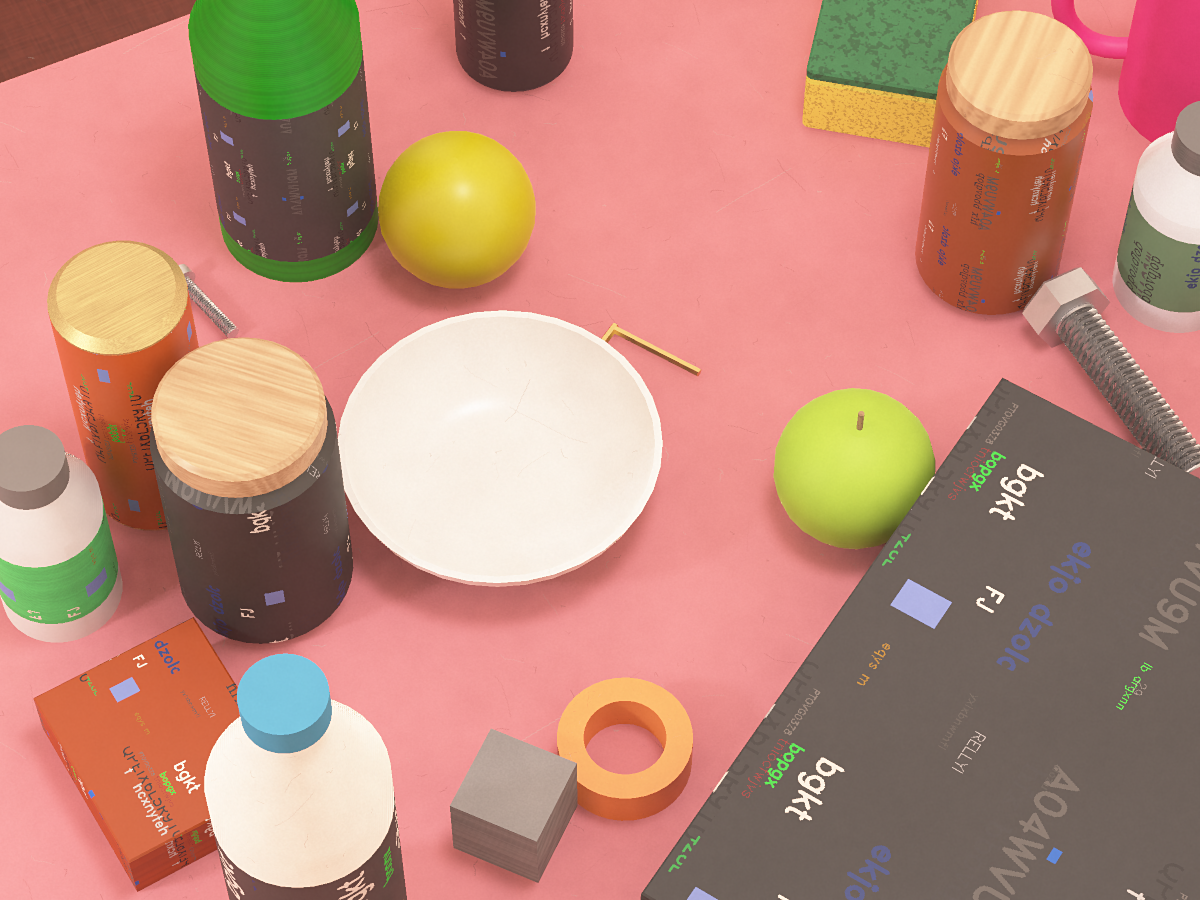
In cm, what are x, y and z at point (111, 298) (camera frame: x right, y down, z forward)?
(-18.4, -5.7, 117.8)

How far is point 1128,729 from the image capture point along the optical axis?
1170 millimetres

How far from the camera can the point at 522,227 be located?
4.305 ft

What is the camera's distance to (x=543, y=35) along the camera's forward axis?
1374mm

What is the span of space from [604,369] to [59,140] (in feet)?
0.922

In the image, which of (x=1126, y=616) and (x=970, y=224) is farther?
(x=970, y=224)

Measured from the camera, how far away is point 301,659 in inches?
40.27

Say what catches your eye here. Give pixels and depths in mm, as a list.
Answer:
- bolt [1110,365]: 1297 mm
- box [146,746]: 1195 mm

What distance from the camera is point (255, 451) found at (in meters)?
1.153

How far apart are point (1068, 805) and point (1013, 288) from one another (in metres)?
0.257

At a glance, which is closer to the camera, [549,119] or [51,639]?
[51,639]

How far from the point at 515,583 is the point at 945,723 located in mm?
180

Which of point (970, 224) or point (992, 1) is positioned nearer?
point (970, 224)

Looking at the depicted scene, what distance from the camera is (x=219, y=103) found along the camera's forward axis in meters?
1.259

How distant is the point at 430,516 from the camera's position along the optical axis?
1.278 metres

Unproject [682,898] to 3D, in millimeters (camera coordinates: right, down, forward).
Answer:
(30, 162, 1133)

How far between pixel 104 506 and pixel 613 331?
0.227 m

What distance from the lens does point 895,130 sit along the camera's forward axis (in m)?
1.381
